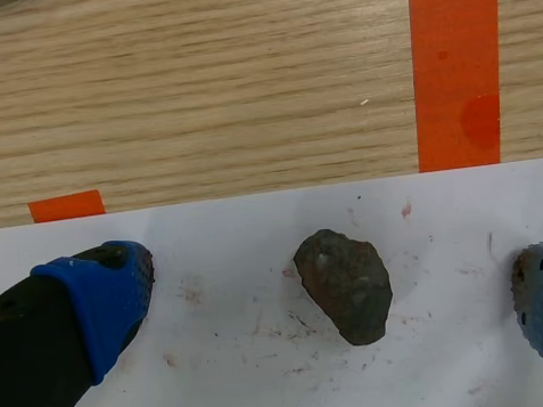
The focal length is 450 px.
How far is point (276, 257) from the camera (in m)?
0.121
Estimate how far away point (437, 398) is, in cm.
13.0
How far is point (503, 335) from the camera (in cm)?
12.4
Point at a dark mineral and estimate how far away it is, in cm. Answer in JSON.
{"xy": [344, 275], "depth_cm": 10.6}
